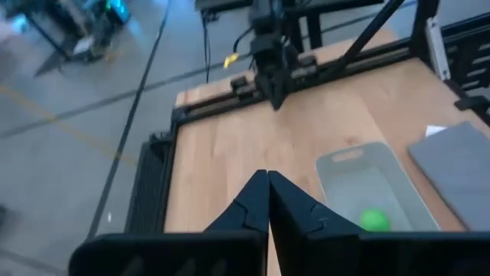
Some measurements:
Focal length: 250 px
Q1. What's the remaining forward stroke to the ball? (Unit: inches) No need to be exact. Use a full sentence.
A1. Only counting the approach direction, the ball is forward of the fingertip plane by 10 inches.

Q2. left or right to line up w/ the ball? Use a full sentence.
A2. The side of the gripper that the ball is on is the right.

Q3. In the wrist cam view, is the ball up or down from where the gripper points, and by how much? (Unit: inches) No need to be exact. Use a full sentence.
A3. Seen from the wrist camera, the ball sits off the gripper axis vertically, at 8 inches down.

